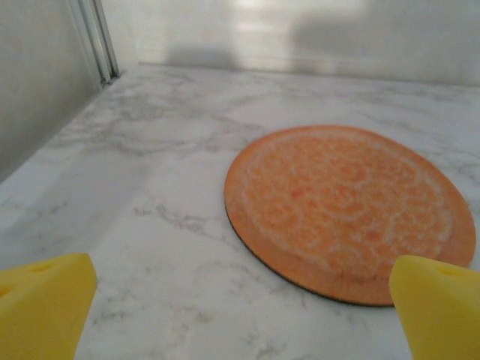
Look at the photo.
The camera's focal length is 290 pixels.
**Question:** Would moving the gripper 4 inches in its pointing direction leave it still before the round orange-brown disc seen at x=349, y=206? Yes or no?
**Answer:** yes

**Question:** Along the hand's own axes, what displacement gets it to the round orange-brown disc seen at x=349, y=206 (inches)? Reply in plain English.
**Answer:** The gripper should go 3.6 inches to the right, 2.9 inches down and 5.6 inches forward.

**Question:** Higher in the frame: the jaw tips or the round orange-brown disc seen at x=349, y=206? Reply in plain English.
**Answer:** The round orange-brown disc seen at x=349, y=206 is higher in the frame.

